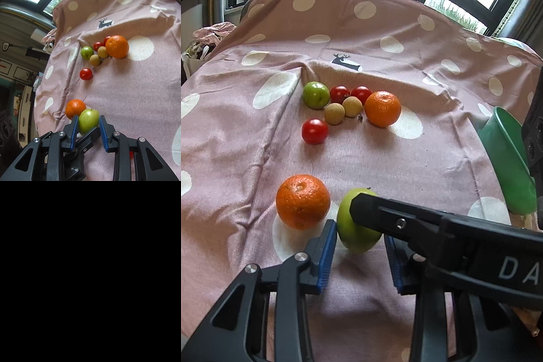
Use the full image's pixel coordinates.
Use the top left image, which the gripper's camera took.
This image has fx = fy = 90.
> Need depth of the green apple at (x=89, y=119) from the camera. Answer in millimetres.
116
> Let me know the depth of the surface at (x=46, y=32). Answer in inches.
32
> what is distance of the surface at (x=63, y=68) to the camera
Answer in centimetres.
28
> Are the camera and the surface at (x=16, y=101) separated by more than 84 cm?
Yes.
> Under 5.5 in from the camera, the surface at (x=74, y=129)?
Yes.
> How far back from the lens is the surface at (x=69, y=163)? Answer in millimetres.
62
